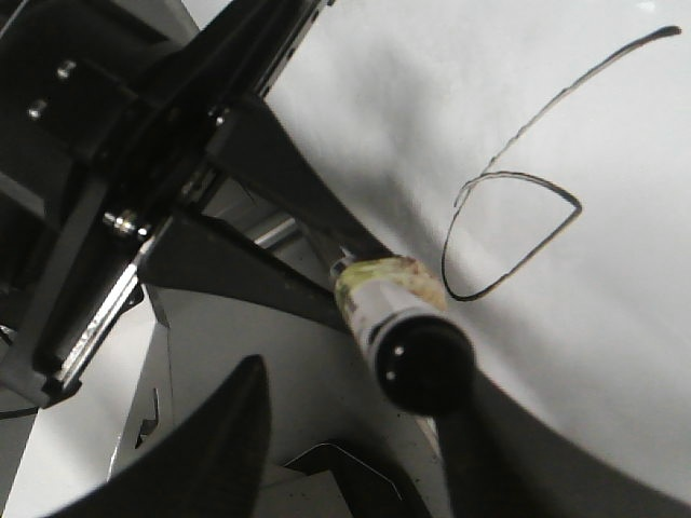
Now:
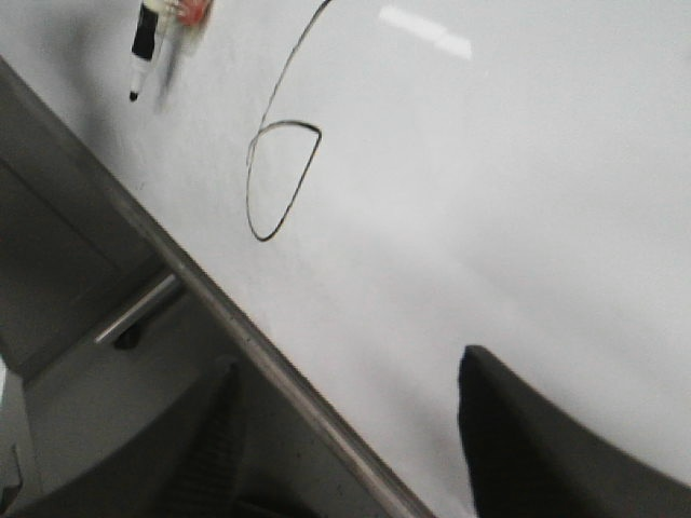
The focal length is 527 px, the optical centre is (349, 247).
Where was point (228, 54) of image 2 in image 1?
[459, 69]
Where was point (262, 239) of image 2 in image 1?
[457, 297]
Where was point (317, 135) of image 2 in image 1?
[574, 208]
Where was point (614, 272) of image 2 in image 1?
out of view
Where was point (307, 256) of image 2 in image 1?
[518, 341]
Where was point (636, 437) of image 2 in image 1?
out of view
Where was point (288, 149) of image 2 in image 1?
[523, 209]
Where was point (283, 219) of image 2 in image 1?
[493, 286]
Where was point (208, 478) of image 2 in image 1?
on the gripper
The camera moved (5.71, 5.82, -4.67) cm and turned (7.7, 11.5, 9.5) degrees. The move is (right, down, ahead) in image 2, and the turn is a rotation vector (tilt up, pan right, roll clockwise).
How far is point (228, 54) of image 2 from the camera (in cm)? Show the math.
Match in image 1: (459, 69)
Lens distortion: small
Corrected for the turn = (459, 69) rotated by (-7.7, -11.5, -9.5) degrees = (327, 141)
Disparity in x = 327 − 228 = 99 px
Pixels from centre = 327 − 349 = -22 px
Depth = (focal length × move right − pixels from centre × move ahead) / disparity = (527 × 5.71 − (-22) × (-4.67)) / 99 = (3009.17 − 102.74) / 99 = 2906.43 / 99 = 29.4 cm
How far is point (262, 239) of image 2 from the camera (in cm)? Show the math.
Match in image 1: (457, 297)
Lens distortion: small
Corrected for the turn = (457, 297) rotated by (-7.7, -11.5, -9.5) degrees = (364, 358)
Disparity in y = 358 − 239 = 119 px
Pixels from centre = 358 − 247 = 111 px
Depth = (focal length × move down − pixels from centre × move ahead) / disparity = (527 × 5.82 − 111 × (-4.67)) / 119 = (3067.14 − (-518.37)) / 119 = 3585.51 / 119 = 30.1 cm
